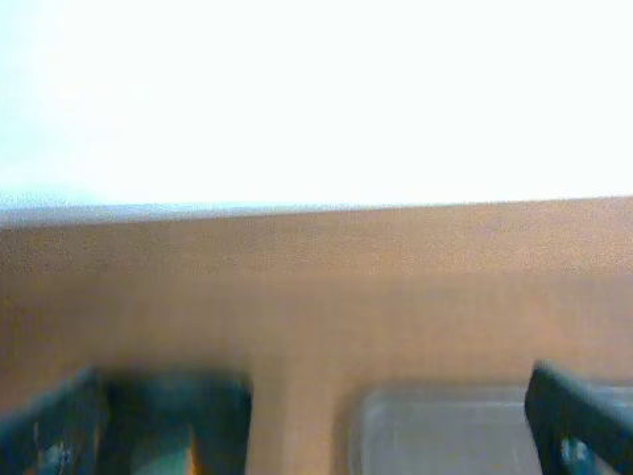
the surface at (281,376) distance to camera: 45 centimeters
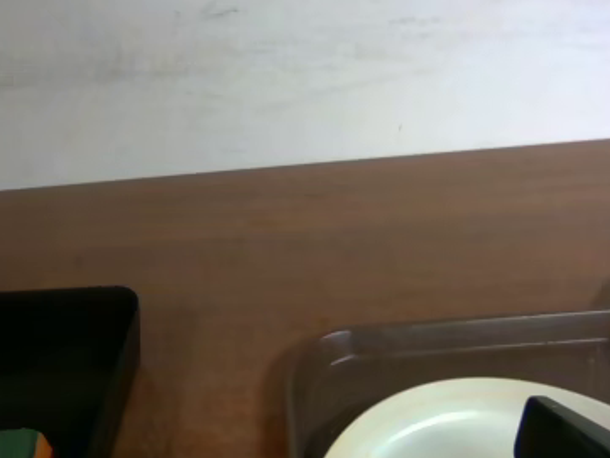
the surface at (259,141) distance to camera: 61 centimeters
